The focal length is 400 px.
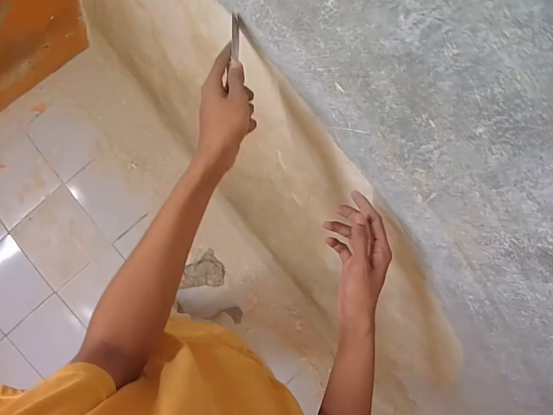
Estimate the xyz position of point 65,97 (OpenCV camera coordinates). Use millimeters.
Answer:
(-847, -444, 1421)

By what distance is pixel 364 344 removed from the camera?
1.542ft

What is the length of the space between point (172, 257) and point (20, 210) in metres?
1.307

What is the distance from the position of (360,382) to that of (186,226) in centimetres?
28.7

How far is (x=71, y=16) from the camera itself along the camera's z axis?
1.204 meters

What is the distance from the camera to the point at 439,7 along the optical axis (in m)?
0.269

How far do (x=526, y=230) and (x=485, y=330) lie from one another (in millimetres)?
258

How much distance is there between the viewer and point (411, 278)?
64.9 cm

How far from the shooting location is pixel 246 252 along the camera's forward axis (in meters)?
1.576

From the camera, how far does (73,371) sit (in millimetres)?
300

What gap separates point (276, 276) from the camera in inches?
62.38

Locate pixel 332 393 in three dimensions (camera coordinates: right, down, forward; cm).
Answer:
(7.7, 23.7, 47.3)

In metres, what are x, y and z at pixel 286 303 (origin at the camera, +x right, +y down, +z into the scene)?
(0.046, 0.392, 1.611)

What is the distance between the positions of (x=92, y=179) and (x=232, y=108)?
4.011 ft

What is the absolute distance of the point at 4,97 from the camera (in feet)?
4.172

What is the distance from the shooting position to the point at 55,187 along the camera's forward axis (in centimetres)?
141.3

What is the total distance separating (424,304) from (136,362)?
499mm
